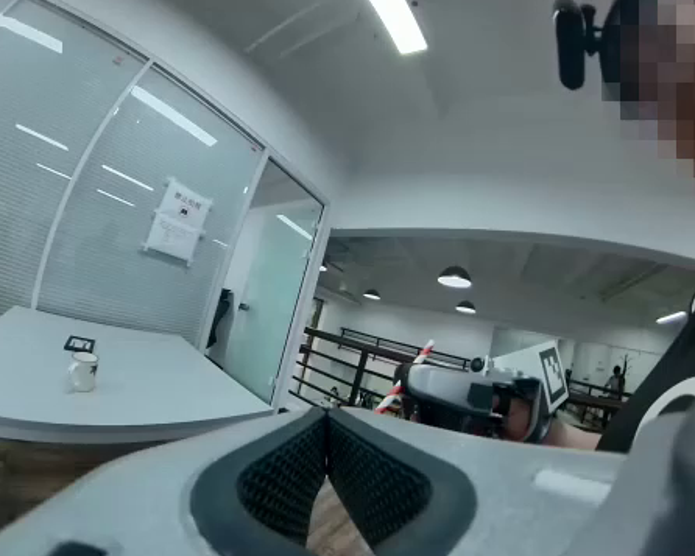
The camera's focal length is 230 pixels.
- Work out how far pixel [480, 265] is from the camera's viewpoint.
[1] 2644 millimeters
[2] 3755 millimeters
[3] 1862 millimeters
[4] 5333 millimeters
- [4] 5333 millimeters
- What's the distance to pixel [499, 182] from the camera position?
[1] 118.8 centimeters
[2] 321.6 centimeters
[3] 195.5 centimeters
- [3] 195.5 centimeters
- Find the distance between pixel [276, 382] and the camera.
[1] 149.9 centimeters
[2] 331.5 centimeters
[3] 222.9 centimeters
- [3] 222.9 centimeters
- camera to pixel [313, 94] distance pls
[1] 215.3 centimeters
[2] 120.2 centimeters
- [1] 215.3 centimeters
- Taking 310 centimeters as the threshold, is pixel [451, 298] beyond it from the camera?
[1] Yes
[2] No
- [1] Yes
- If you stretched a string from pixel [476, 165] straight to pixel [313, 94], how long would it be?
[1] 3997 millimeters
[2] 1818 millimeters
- [2] 1818 millimeters
